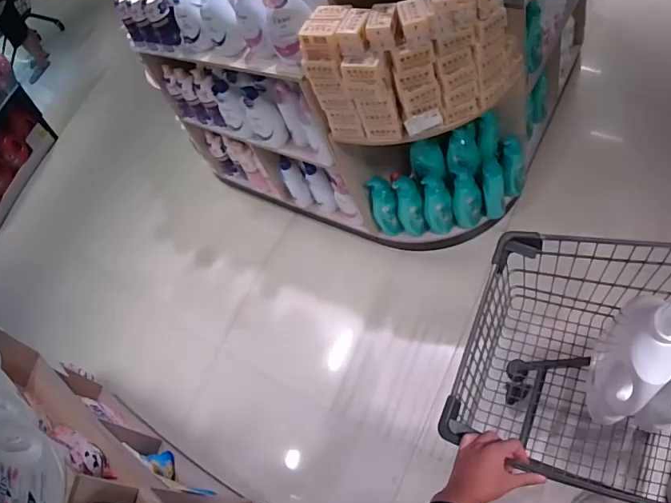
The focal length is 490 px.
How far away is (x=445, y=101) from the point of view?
3.584 ft

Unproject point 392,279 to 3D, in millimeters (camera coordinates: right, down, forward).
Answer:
(196, 95, 1708)

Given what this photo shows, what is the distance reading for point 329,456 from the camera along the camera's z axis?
146.0 cm

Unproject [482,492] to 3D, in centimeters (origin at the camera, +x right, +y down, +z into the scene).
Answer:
(15.7, 30.0, 53.6)

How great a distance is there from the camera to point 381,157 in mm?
1435

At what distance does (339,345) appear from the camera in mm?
1646

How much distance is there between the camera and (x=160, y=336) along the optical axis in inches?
76.27

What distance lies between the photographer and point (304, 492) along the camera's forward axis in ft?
4.790

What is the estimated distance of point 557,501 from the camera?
1.191m

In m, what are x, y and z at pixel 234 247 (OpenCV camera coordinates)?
(-0.414, -0.010, 1.974)

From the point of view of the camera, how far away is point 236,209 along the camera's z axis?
2.067m

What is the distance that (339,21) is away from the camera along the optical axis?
3.186 ft
